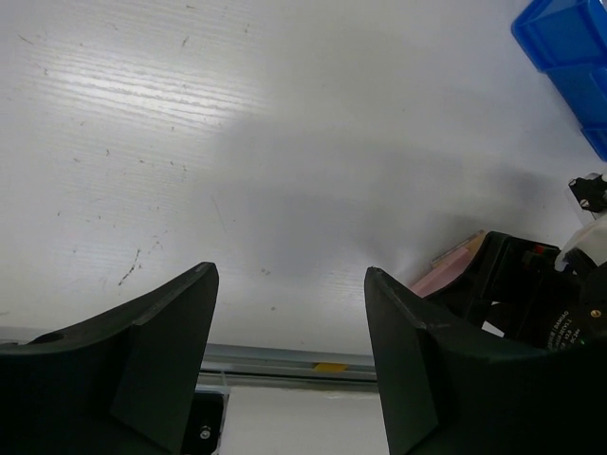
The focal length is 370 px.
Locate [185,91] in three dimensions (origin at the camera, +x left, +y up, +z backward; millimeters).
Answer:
(98, 115, -306)

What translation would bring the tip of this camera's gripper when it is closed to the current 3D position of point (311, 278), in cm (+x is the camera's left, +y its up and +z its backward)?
(-1.4, -3.0, -22.3)

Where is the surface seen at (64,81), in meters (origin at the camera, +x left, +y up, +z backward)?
(0.187, 0.117, -0.289)

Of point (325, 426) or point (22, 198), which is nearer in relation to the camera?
point (22, 198)

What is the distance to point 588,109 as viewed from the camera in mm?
351

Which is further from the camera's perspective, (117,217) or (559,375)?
(117,217)

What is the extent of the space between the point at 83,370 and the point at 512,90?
410 millimetres

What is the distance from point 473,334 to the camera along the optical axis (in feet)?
0.262

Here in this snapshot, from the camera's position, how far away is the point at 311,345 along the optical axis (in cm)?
39.3

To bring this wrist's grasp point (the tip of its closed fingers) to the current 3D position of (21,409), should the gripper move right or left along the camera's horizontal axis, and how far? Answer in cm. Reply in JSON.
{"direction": "left", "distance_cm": 3.5}

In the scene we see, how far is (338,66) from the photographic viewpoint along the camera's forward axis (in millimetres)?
322

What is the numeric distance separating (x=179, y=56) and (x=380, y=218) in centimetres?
22.9

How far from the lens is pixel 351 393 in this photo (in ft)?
1.351

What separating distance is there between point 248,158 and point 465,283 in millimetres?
210

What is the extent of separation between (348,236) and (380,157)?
3.20 inches

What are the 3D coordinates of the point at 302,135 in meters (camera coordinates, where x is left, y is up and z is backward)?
(0.001, 0.086, -0.333)

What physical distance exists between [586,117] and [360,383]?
0.361 m

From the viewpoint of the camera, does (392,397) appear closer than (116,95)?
Yes

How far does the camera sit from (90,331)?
0.261 feet

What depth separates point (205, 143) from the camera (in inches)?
12.61

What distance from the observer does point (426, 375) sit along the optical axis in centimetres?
7.2

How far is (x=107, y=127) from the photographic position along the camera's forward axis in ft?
0.995

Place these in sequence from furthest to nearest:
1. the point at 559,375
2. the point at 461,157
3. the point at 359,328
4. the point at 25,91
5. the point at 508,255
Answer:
the point at 359,328 > the point at 461,157 > the point at 25,91 > the point at 508,255 > the point at 559,375

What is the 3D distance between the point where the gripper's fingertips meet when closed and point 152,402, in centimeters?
7.2

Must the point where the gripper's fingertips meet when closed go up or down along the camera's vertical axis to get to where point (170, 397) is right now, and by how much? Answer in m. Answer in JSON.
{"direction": "down", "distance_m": 0.029}

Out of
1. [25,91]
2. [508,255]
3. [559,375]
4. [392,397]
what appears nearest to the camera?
[559,375]

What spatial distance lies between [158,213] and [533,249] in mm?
302
